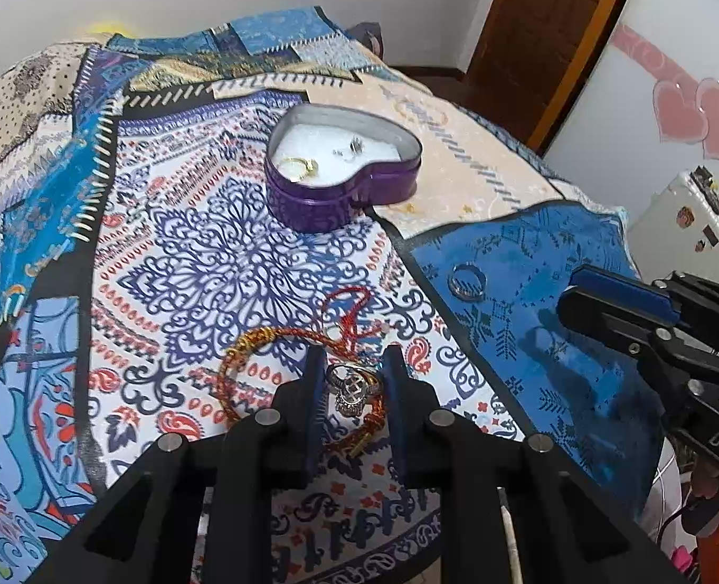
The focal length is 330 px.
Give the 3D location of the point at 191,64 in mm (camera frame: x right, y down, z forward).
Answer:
(-164, -220, 227)

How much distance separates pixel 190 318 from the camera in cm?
13.3

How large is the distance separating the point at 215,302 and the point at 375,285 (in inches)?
3.16

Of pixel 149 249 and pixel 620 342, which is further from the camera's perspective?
pixel 149 249

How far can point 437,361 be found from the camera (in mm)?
146

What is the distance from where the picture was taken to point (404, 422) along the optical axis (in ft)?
0.274

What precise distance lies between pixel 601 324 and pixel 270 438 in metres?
0.129

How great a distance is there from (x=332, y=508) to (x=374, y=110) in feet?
0.981

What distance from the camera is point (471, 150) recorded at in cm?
25.0

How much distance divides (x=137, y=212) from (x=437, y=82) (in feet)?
6.977

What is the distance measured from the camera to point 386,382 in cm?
10.6

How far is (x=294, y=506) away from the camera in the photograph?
90 millimetres

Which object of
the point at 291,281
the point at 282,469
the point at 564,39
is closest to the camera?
the point at 282,469

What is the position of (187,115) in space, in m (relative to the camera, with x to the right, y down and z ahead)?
(-0.140, -0.141, 0.208)

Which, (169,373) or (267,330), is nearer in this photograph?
(169,373)

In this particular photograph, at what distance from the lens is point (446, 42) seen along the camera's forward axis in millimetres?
1553

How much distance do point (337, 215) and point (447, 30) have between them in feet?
6.885

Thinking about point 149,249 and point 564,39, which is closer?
point 149,249

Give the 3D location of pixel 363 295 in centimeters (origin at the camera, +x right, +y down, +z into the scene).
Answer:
(0.2, 0.2, 16.2)

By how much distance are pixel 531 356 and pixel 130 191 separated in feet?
0.867

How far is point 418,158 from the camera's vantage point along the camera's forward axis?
7.41 inches

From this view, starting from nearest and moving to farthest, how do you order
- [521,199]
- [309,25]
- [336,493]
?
1. [336,493]
2. [521,199]
3. [309,25]

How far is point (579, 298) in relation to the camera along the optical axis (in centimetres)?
11.3
